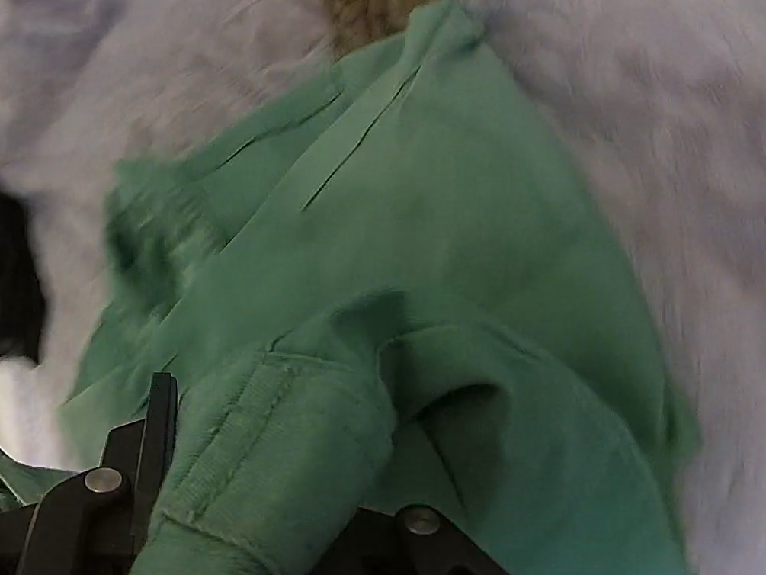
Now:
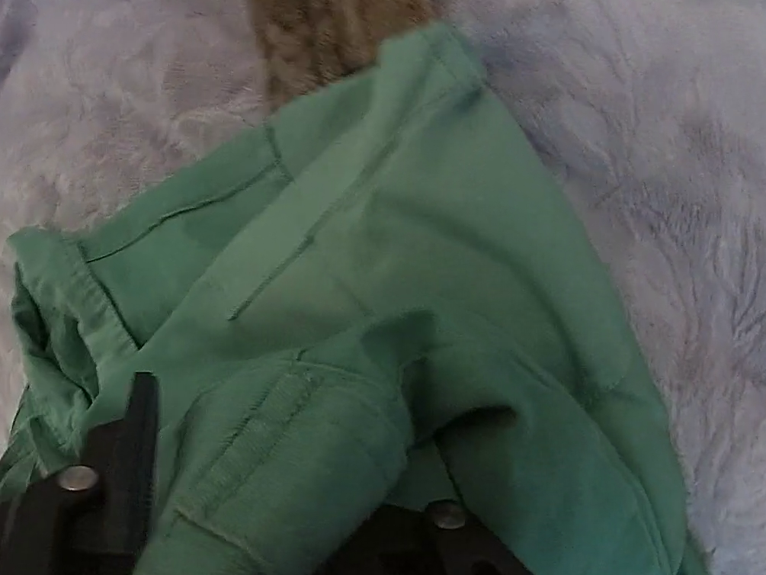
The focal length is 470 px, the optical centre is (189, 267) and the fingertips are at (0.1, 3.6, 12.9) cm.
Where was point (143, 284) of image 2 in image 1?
[233, 191]
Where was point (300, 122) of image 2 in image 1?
[356, 67]
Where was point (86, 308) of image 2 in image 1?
[181, 217]
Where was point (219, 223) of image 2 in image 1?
[297, 139]
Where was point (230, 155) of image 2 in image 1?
[305, 92]
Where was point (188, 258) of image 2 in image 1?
[271, 167]
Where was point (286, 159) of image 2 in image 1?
[346, 92]
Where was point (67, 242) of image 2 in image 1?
[167, 166]
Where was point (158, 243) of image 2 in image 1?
[247, 159]
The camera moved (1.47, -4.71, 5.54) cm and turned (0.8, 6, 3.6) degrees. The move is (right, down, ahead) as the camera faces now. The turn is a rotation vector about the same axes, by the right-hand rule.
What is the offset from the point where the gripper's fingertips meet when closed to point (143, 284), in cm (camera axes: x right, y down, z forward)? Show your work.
In image 1: (233, 191)
Lens distortion: small
With the camera's turn undone = (233, 191) rotated by (-0.8, -6, -3.6) degrees = (179, 197)
Shift in y = 197 − 284 = -87 px
Pixels from centre = 197 − 267 = -70 px
Depth = (focal length × move down − pixels from centre × move ahead) / shift = (470 × (-4.71) − (-70) × 5.54) / (-87) = (-2213.7 − (-387.8)) / (-87) = -1825.9 / (-87) = 21.0 cm
Right of the camera = (x − centre x) × depth / focal length = (143 − 189) × 21.0 / 470 = -2.1 cm
Down from the camera = (y − centre y) × depth / focal length = (284 − 267) × 21.0 / 470 = 0.8 cm
Offset = (right, down, depth) − fingertips = (-2.1, 0.8, 21.0) − (0.1, 3.6, 12.9) = (-2.2, -2.8, 8.1) cm
If I closed now, would that point be between the fingertips? no
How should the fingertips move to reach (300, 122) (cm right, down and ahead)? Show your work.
In image 1: (356, 67)
Lens distortion: too large to triangulate
Depth by eye ≈ 14.4 cm
Right of the camera ≈ 3.6 cm
Down from the camera ≈ -4.7 cm
Offset = (right, down, depth) − fingertips = (3.6, -4.7, 14.4) − (0.1, 3.6, 12.9) = (3.5, -8.3, 1.5) cm
If I closed now, would that point be between the fingertips? no
